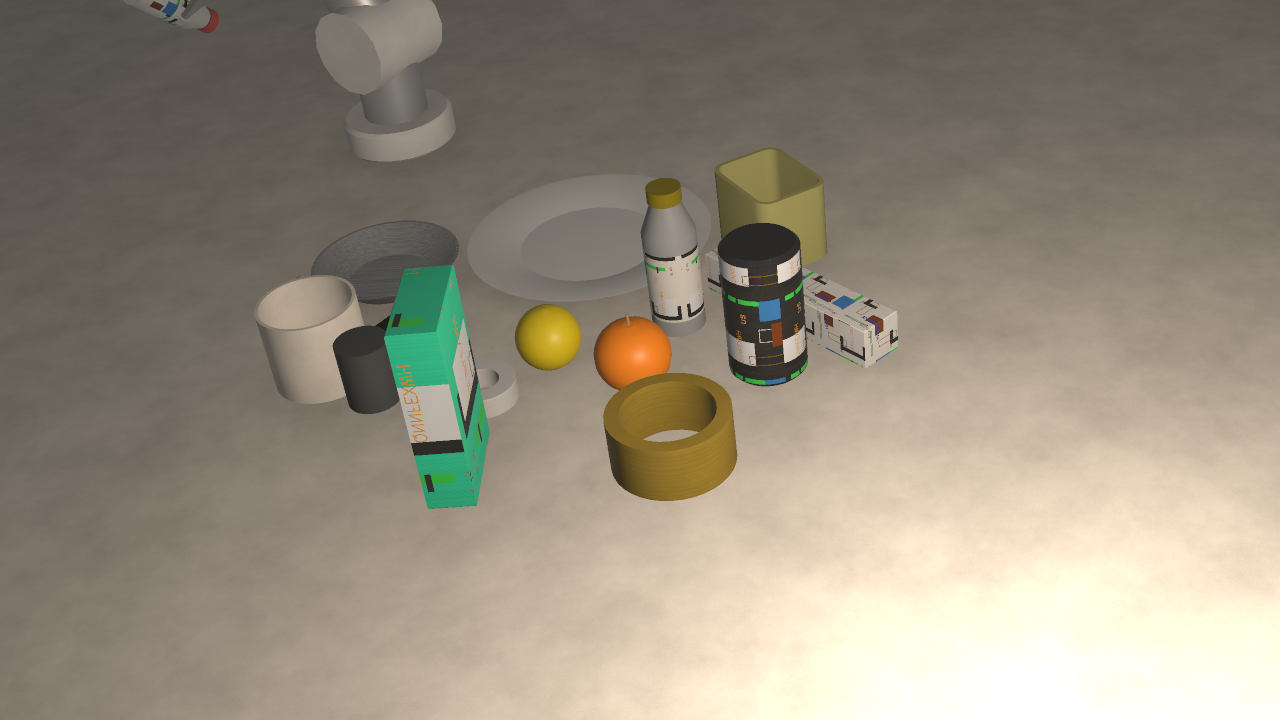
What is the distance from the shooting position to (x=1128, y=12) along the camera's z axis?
1784 mm

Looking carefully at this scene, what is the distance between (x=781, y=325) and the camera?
123.6 cm

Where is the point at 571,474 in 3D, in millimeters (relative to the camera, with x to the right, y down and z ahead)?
(-54, 90, 1209)

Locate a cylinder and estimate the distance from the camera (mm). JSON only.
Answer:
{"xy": [366, 370], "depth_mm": 1282}

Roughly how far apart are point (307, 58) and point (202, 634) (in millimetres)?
1033

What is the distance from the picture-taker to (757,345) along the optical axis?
1.246 m

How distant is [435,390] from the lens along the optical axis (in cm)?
112.7

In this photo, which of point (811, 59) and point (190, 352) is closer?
point (190, 352)

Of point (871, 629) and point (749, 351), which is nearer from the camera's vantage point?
point (871, 629)

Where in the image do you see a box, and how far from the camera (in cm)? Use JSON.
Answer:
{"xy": [438, 386], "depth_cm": 112.5}

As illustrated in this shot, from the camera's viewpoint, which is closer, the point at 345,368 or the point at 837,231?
the point at 345,368

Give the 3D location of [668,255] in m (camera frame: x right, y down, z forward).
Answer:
(0.024, -0.088, 1.300)

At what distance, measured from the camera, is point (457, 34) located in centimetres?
196.4

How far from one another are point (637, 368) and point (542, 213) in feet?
1.119

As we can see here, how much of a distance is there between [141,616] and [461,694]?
10.56 inches

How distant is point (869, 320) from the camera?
1.268 m

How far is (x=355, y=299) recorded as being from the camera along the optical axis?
51.99 inches

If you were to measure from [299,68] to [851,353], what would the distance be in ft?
3.142

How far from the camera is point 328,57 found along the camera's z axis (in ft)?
5.424
